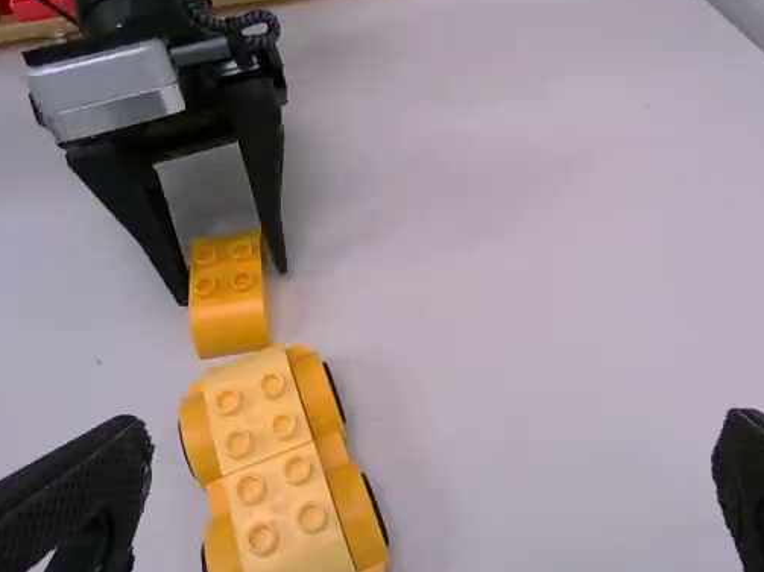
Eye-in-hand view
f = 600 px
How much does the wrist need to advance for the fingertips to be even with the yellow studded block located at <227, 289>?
15.1 cm.
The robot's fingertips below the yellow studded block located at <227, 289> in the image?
Yes.
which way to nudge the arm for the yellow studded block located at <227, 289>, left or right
Left.
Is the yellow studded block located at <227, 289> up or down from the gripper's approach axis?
Down.
